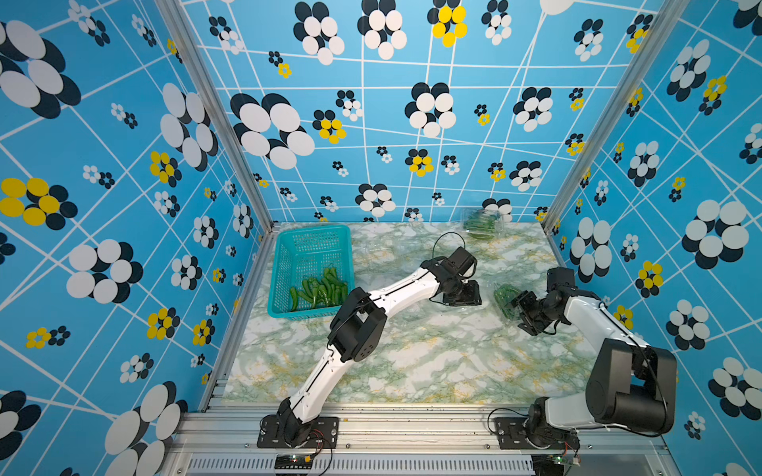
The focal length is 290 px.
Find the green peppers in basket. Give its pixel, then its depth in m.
(313, 290), 0.968 m
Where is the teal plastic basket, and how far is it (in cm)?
(310, 261), 111.2 cm
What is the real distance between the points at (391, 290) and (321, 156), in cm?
63.7
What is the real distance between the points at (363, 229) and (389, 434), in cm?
72.8
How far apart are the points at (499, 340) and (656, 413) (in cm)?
48.7
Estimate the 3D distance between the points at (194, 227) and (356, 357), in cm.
60.4
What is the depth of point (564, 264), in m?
1.155
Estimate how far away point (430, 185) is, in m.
1.129
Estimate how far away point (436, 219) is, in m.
1.263
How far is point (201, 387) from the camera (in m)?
0.853
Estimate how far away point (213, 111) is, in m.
0.870
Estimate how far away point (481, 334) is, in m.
0.926
